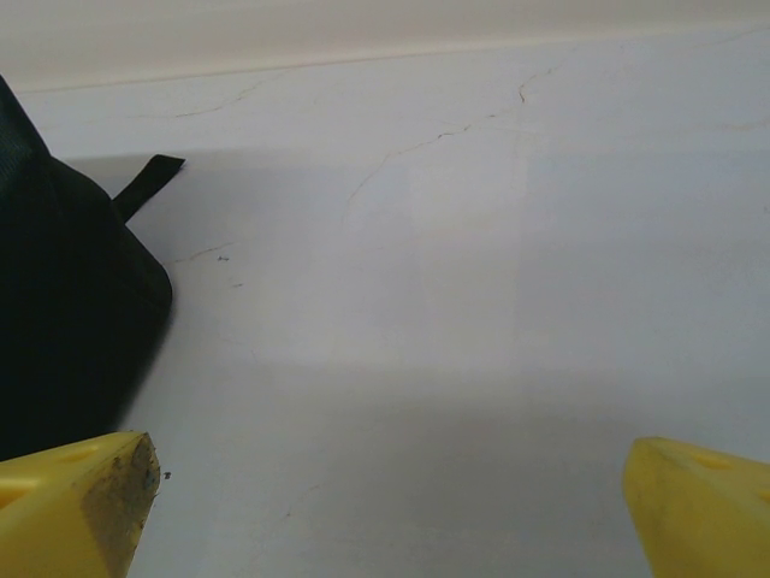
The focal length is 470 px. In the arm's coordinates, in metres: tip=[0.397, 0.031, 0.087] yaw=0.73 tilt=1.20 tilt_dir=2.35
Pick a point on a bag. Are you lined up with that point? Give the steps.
Bag: at (84, 292)
Spot straight below the gripper: (420, 551)
Offset right in the image ≈ -0.122 m
Offset up in the image ≈ 0.081 m
Image right, in the arm's axes = (cos(yaw), sin(yaw)) = (cos(0.73), sin(0.73)) = (0.745, 0.667)
Image up, in the arm's axes = (-sin(yaw), cos(yaw)) = (-0.667, 0.745)
Move = offset right × image right + offset up × image up = -0.122 × (0.745, 0.667) + 0.081 × (-0.667, 0.745) = (-0.145, -0.021) m
Goal = tip + move = (0.397, 0.031) + (-0.145, -0.021) = (0.252, 0.010) m
Distance to move = √((-0.145)² + (-0.021)²) = 0.147 m
Lined up (within 0.02 m)? 0.147 ≥ 0.02, so no
